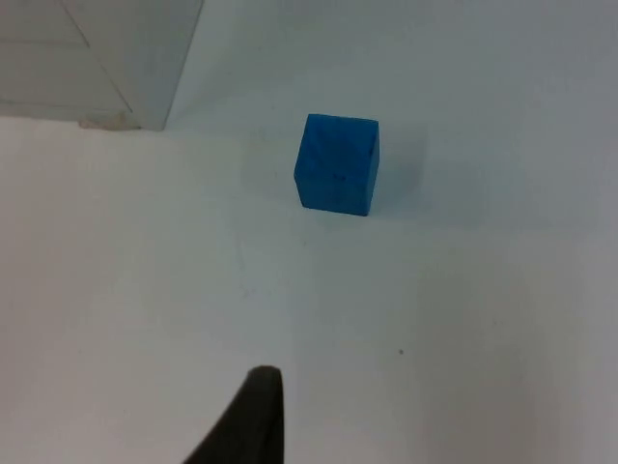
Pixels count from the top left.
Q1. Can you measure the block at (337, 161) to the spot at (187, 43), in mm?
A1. Approximately 204 mm.

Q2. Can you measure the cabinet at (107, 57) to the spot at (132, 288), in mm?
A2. Approximately 159 mm.

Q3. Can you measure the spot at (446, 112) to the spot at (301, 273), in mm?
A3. Approximately 169 mm.

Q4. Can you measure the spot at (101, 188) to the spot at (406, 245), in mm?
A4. Approximately 238 mm.

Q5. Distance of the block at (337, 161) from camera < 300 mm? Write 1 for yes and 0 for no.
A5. 0

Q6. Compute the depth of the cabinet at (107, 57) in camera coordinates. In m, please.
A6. I'd say 0.396 m.

